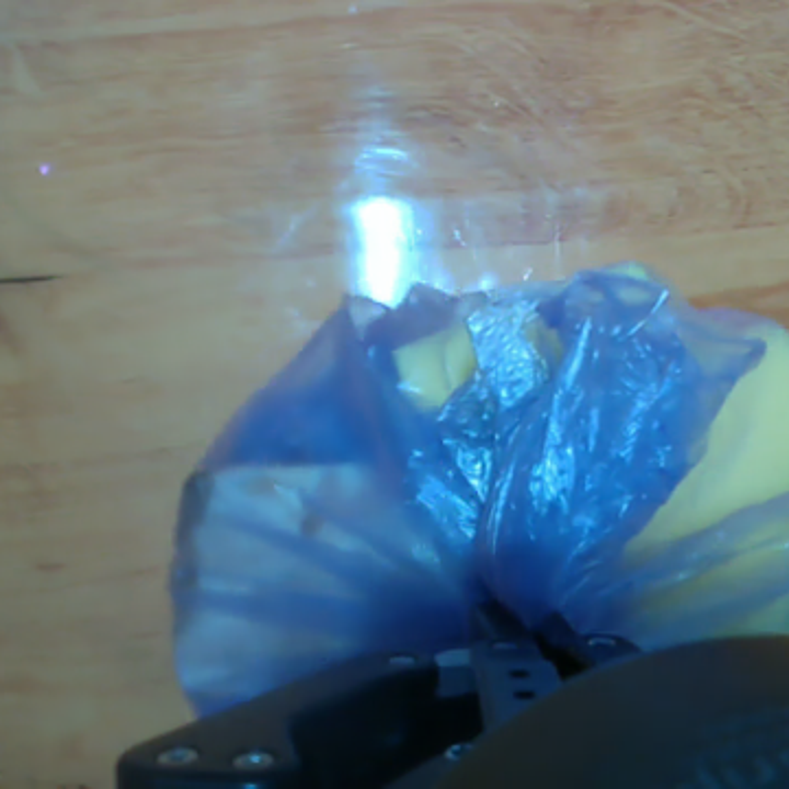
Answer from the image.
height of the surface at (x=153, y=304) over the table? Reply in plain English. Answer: It's 0 millimeters up.
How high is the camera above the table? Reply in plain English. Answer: It's 430 millimeters up.
